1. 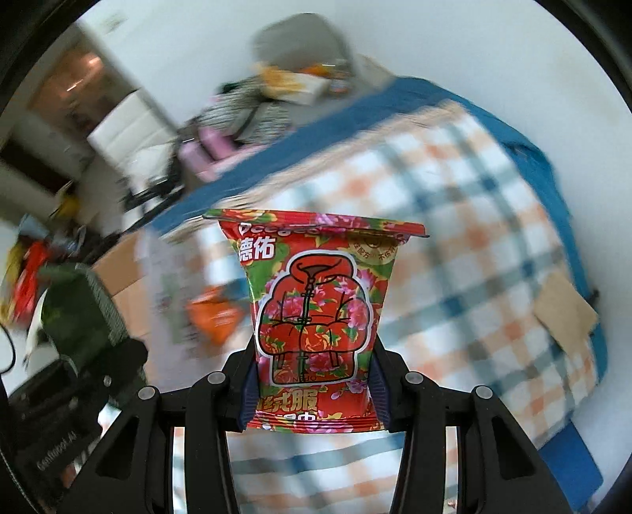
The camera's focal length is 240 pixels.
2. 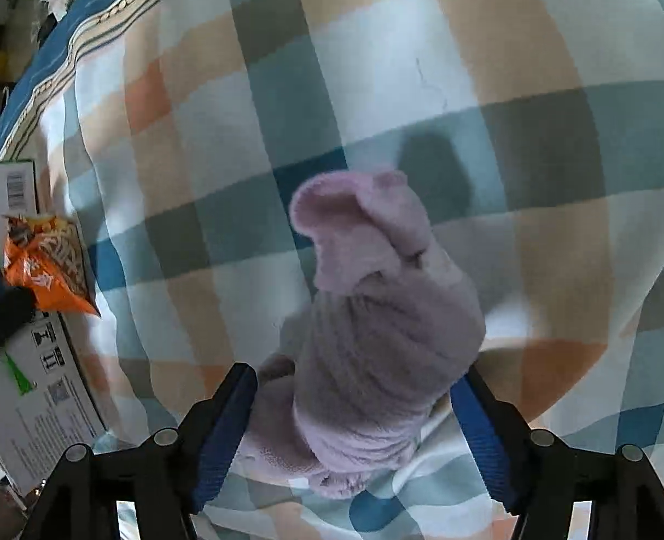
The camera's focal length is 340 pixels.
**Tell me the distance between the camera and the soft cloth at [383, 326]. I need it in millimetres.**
approximately 83 mm

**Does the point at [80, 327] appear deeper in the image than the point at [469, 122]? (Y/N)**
Y

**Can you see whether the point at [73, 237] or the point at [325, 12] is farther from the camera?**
the point at [73, 237]

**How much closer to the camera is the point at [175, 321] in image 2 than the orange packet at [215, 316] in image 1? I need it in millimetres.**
155 mm

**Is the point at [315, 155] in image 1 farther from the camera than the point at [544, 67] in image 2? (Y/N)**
Y

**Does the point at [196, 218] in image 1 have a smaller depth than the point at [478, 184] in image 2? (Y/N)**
N

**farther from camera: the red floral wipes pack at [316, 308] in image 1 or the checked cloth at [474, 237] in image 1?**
the checked cloth

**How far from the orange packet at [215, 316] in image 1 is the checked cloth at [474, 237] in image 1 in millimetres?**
approximately 357 mm

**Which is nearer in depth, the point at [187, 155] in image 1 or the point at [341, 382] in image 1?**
the point at [341, 382] in image 1

